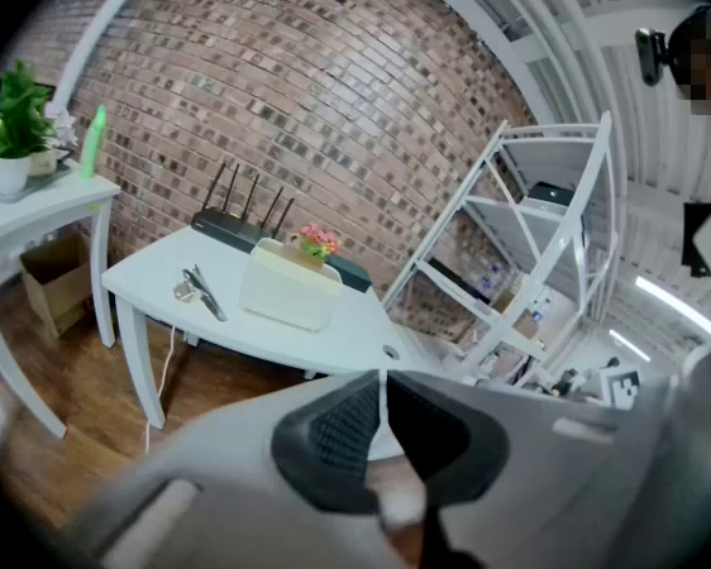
Input: In three-dimensional space, how far apart are the point at (215, 157) and the cream container near (289, 288)? I need it in centimetres. Just the number.
Output: 69.7
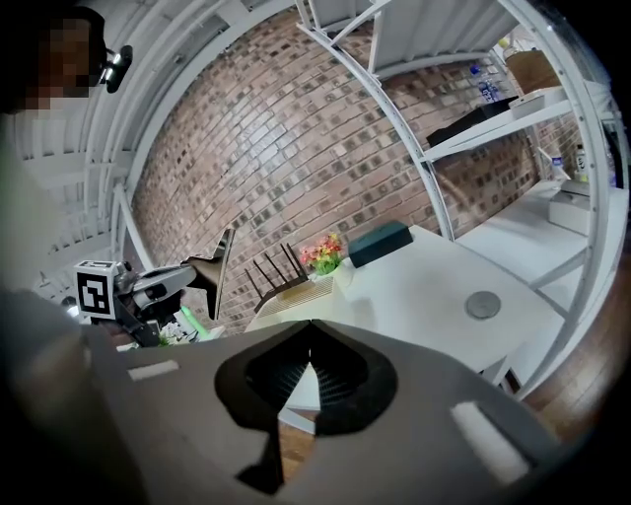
Input: In three-dimensional space, how far apart are the container near (295, 291) and the point at (392, 130)? I need it in centimetres. Just the number.
Output: 71.4
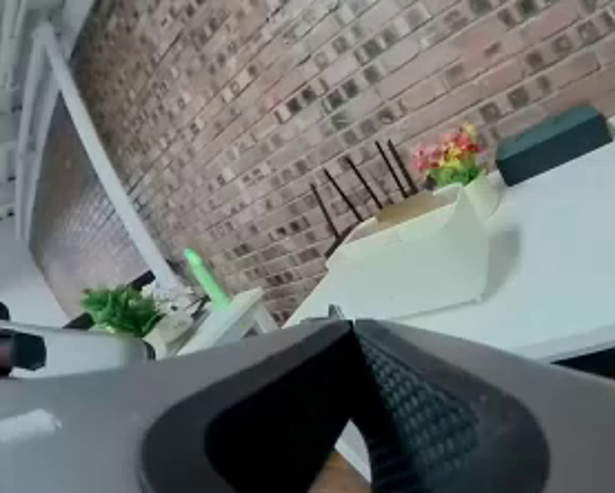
Input: In three-dimensional space, how far apart are the cream container near (420, 247) and the point at (269, 87)? I need it in centimetres. Just the number.
Output: 82.6
